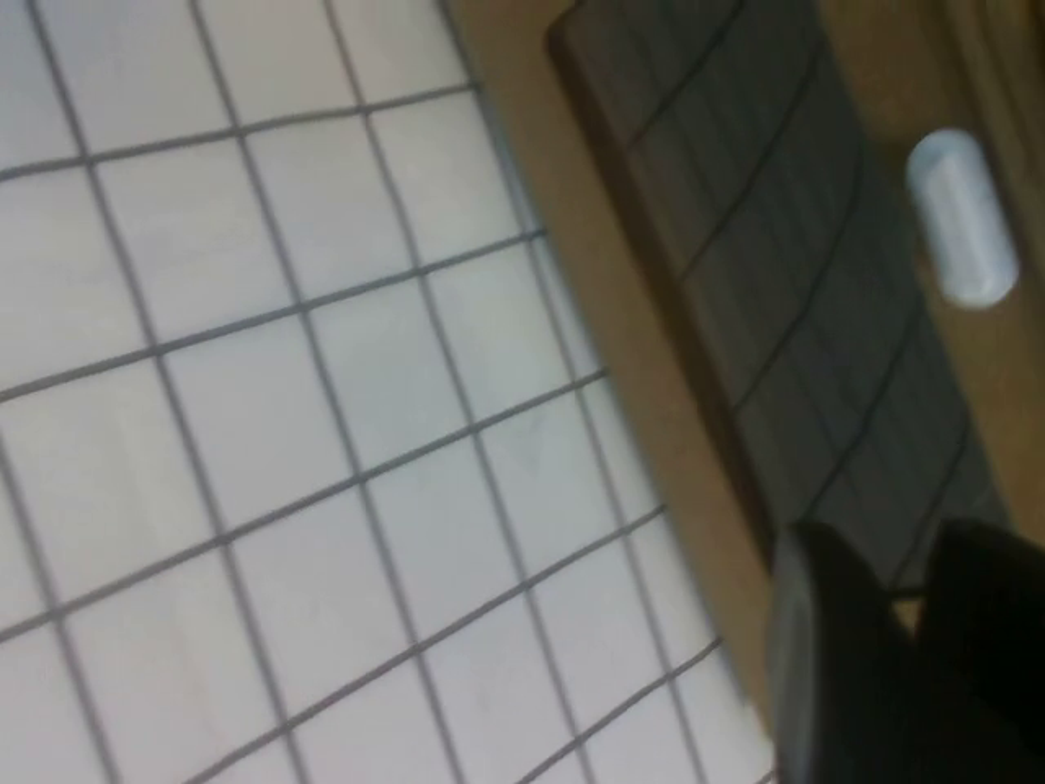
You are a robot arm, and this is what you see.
- the white handle grasp width: 2 cm
- the white handle maximum length: 4 cm
- distance from camera to the white handle: 21 cm
